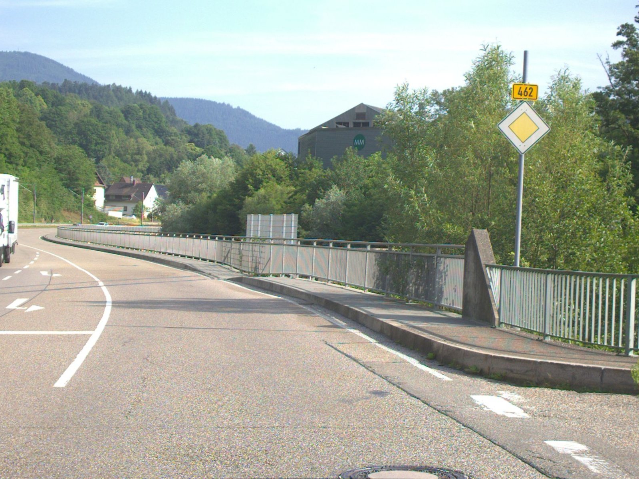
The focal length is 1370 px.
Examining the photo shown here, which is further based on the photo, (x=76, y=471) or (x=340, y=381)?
(x=340, y=381)

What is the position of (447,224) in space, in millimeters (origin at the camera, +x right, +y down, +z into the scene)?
(2374, -281, 25301)

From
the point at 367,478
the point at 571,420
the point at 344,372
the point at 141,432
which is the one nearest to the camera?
the point at 367,478

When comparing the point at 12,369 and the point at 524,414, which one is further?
the point at 12,369

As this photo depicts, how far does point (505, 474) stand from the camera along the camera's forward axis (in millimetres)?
8999

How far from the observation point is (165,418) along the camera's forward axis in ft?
37.8

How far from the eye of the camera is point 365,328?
2319 cm

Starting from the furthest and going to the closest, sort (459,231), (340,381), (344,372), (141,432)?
(459,231)
(344,372)
(340,381)
(141,432)

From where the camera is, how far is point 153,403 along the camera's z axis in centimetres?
1260

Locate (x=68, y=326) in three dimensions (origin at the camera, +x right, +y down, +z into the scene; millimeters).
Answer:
(-4279, 1473, 23253)

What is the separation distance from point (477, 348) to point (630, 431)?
579 cm

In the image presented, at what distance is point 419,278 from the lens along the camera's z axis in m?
27.4

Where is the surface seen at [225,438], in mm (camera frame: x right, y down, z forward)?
(-719, 1502, 10425)

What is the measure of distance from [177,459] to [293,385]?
15.8 ft

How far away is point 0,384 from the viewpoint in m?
14.0

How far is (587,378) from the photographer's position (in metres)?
13.7

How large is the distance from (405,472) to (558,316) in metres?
8.91

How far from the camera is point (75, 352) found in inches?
712

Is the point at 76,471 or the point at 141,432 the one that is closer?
the point at 76,471

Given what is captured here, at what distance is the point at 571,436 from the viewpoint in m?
10.7

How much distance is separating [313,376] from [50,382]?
2.92m

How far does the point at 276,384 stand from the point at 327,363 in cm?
245

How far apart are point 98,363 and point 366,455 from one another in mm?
7641
